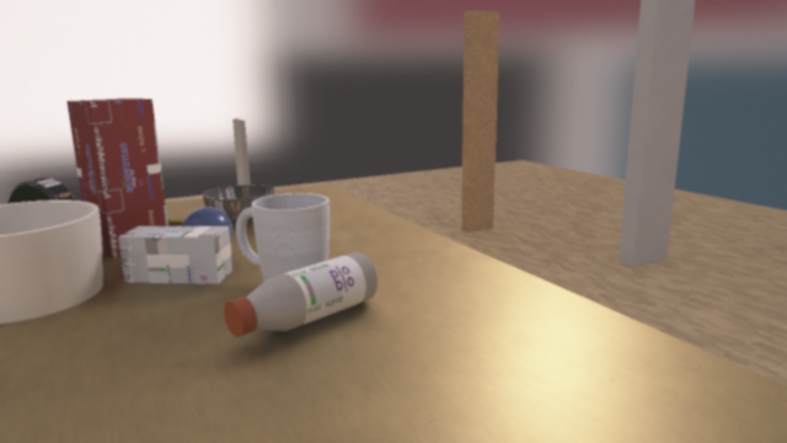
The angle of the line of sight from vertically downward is 75°.
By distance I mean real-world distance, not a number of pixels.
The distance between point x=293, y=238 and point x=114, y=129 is 29.1 centimeters.
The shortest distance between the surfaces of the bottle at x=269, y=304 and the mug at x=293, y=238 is 1.9 centimeters.
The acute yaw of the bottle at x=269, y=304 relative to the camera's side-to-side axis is 45°.
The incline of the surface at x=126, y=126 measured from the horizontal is 90°.
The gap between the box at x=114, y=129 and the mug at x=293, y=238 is 17.9 centimeters.
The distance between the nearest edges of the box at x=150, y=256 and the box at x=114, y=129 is 6.8 centimeters.
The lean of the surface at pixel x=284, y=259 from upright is 5°.
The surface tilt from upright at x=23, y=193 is 1°.
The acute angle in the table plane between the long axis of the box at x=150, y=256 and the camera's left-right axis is 4°.
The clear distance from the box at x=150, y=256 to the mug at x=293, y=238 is 1.6 centimeters.
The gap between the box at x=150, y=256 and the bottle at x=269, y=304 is 11.7 centimeters.
